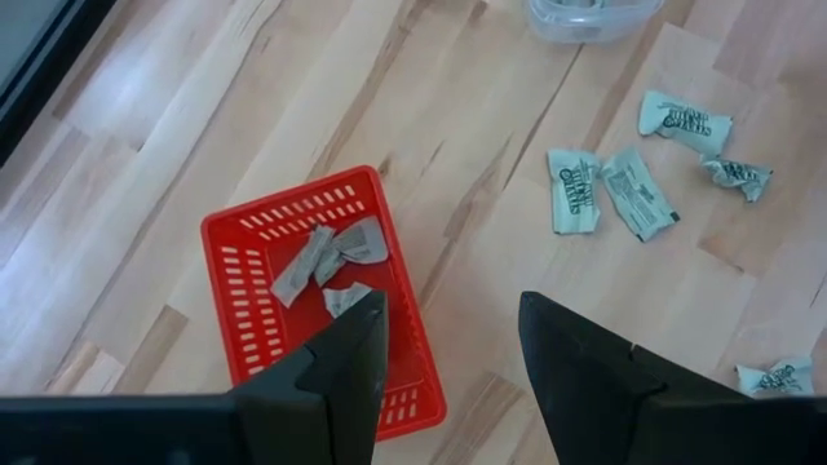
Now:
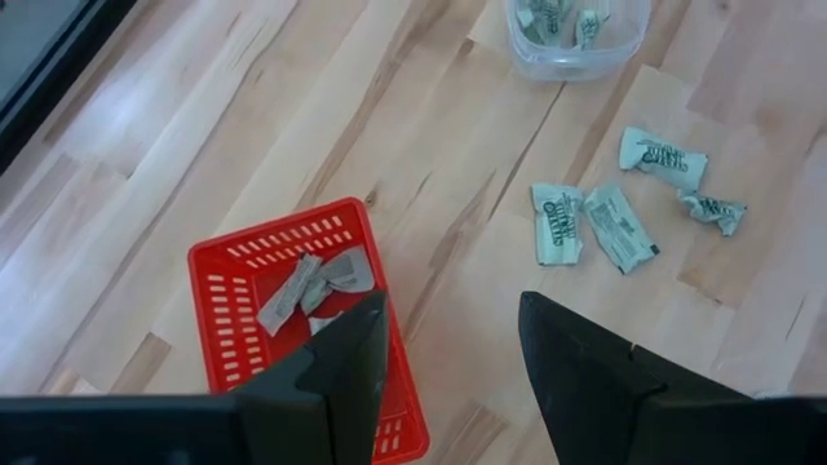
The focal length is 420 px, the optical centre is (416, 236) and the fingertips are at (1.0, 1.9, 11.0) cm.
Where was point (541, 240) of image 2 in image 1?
[558, 208]
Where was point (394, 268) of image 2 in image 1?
[408, 238]
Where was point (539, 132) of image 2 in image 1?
[557, 95]
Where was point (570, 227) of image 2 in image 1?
[587, 195]
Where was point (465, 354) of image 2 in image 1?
[481, 324]
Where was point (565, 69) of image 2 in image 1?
[583, 29]
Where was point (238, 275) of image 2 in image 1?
[251, 247]
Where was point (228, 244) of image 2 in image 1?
[240, 216]
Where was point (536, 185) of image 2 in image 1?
[553, 151]
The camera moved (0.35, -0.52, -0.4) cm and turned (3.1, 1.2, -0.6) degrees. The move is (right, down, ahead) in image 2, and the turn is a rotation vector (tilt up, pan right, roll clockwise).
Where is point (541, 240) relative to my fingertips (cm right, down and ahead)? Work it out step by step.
Match in image 1: (558, 208)
Lens distortion: small
Without the rotation = (558, 208) rotated by (-3.1, -1.2, 0.6) degrees = (548, 232)
Disparity in y = 232 - 240 = -8 px, too small to triangulate
Estimated depth: about 29.6 cm
Right of the camera = (x - centre x) * depth / focal length = (541 - 416) * 29.6 / 420 = 8.8 cm
Down from the camera = (y - centre y) * depth / focal length = (240 - 236) * 29.6 / 420 = 0.3 cm
Offset = (right, down, depth) - fingertips = (8.8, 0.3, 29.6) - (1.0, 1.9, 11.0) = (7.8, -1.6, 18.6) cm
Between the fingers? no
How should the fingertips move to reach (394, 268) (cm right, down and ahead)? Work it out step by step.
Match in image 1: (408, 238)
Lens distortion: small
Without the rotation = (408, 238) rotated by (-3.1, -1.2, 0.6) degrees = (399, 261)
Disparity in y = 261 - 268 = -7 px, too small to triangulate
Estimated depth: about 30.1 cm
Right of the camera = (x - centre x) * depth / focal length = (394 - 416) * 30.1 / 420 = -1.6 cm
Down from the camera = (y - centre y) * depth / focal length = (268 - 236) * 30.1 / 420 = 2.3 cm
Offset = (right, down, depth) - fingertips = (-1.6, 2.3, 30.1) - (1.0, 1.9, 11.0) = (-2.6, 0.4, 19.1) cm
Between the fingers? no
